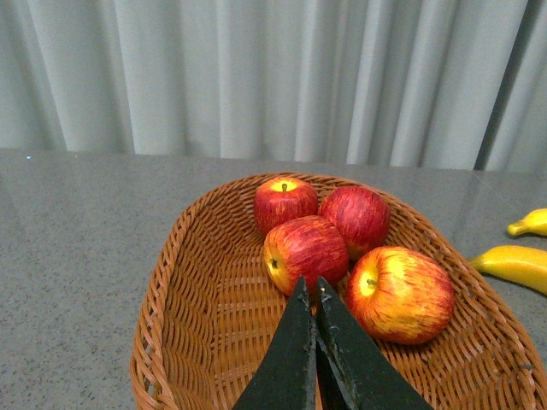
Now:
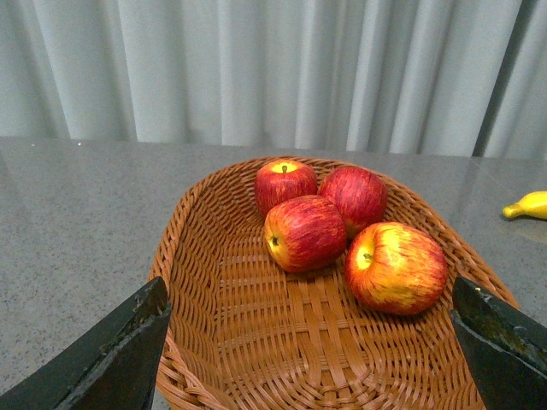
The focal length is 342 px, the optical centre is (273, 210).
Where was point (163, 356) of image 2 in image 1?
[155, 399]
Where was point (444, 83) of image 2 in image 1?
[445, 96]
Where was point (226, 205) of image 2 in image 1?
[224, 224]
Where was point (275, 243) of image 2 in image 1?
[275, 266]
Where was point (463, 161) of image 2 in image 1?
[465, 174]
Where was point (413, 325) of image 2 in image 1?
[418, 354]
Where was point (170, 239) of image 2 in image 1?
[165, 264]
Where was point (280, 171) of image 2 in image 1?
[280, 189]
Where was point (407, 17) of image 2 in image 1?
[407, 30]
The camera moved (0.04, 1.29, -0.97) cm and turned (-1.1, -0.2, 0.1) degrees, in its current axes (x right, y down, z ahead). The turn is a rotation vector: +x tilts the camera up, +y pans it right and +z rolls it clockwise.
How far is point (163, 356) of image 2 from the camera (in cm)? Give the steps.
In image 1: (155, 399)
Lens distortion: small
Without the rotation = (155, 399) rotated by (1.1, 0.2, -0.1) degrees = (158, 391)
Shift in y = 391 - 356 = 35 px
Pixels from centre = 391 - 210 = 181 px
Depth = (focal length * move down - pixels from centre * move ahead) / shift = (342 * 1.29 - 181 * (-0.97)) / 35 = (441.18 - (-175.57)) / 35 = 616.75 / 35 = 17.6 cm
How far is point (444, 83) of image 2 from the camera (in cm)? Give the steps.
In image 1: (445, 96)
Lens distortion: small
Without the rotation = (445, 96) rotated by (1.1, 0.2, -0.1) degrees = (447, 88)
Shift in y = 88 - 83 = 5 px, too small to triangulate
Depth by eye: about 61.2 cm
